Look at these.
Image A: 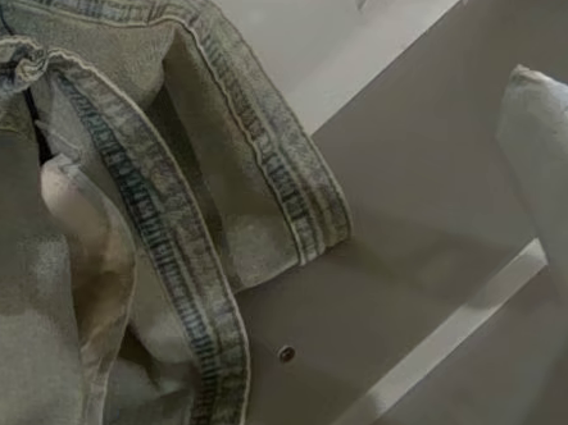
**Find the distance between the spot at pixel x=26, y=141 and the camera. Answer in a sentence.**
From the viewpoint of this photo, the spot at pixel x=26, y=141 is 31.9 cm away.

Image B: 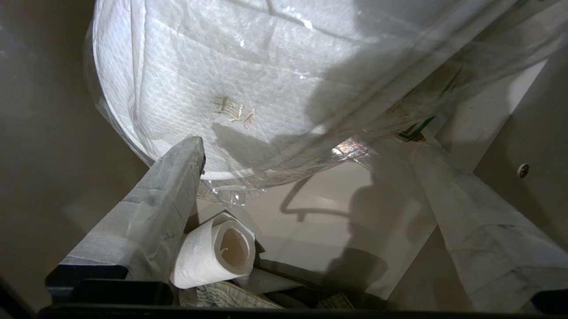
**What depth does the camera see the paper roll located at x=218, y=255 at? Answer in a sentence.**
The paper roll located at x=218, y=255 has a depth from the camera of 28.8 cm.

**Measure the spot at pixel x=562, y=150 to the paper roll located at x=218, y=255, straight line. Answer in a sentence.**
The vector from the spot at pixel x=562, y=150 to the paper roll located at x=218, y=255 has a length of 26.9 cm.

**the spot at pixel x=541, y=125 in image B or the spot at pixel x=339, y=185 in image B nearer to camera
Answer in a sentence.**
Depth-wise, of the spot at pixel x=541, y=125 in image B and the spot at pixel x=339, y=185 in image B, the nearer is the spot at pixel x=541, y=125 in image B.

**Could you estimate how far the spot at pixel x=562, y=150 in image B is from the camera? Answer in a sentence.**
The spot at pixel x=562, y=150 in image B is at a depth of 13.2 cm.

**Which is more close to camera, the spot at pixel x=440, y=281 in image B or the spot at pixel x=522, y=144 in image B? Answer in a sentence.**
In the comparison between the spot at pixel x=440, y=281 in image B and the spot at pixel x=522, y=144 in image B, the closer to the camera is the spot at pixel x=522, y=144 in image B.

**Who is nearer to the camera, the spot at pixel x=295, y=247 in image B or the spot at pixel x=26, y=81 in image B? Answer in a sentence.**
When the spot at pixel x=295, y=247 in image B and the spot at pixel x=26, y=81 in image B are compared by distance to the camera, the closer is the spot at pixel x=26, y=81 in image B.

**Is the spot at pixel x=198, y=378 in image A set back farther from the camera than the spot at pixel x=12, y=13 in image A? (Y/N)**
Y

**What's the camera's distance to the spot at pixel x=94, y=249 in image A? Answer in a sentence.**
The range from the camera to the spot at pixel x=94, y=249 in image A is 34.6 cm.

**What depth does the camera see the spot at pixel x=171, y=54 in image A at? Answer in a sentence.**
The distance between the camera and the spot at pixel x=171, y=54 in image A comes out to 34.1 cm.

